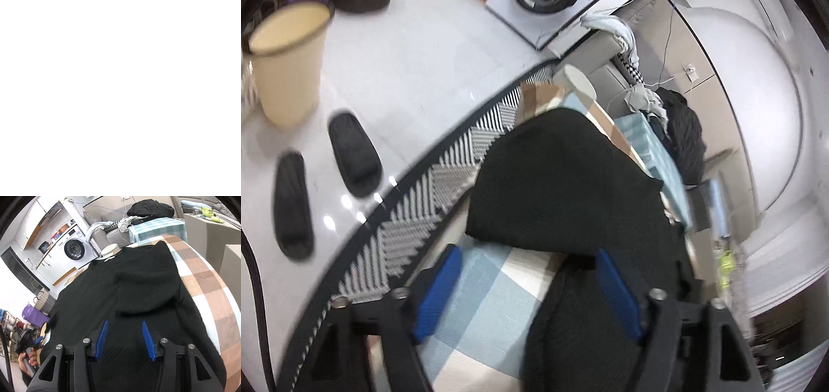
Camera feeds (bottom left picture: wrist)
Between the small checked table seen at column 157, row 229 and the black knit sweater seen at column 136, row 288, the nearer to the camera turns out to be the black knit sweater.
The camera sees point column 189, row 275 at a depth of 7.3 in.
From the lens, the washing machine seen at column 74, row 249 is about 68.4 in away.
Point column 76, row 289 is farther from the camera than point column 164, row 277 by 7.3 in.
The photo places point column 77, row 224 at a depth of 52.9 in.
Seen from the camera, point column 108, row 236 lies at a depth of 55.0 in.
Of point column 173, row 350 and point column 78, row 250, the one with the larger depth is point column 78, row 250.
